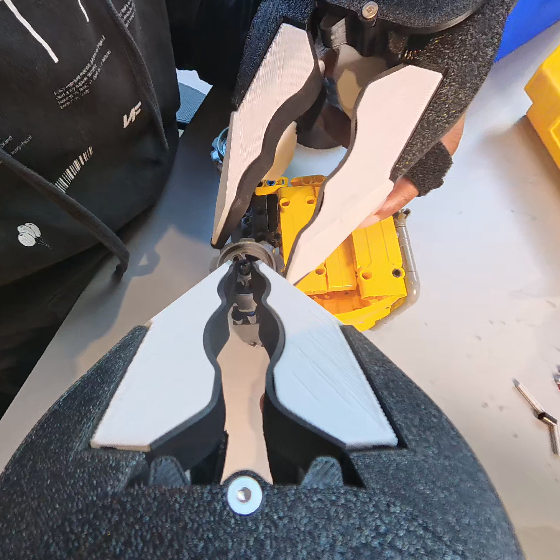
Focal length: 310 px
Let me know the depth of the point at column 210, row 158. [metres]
0.350 m

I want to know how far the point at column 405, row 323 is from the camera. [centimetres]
28.1 cm

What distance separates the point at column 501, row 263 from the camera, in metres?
0.311 m

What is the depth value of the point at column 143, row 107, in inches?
10.6 in

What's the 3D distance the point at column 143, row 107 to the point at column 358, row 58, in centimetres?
20.0 cm

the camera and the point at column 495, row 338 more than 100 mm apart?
Yes

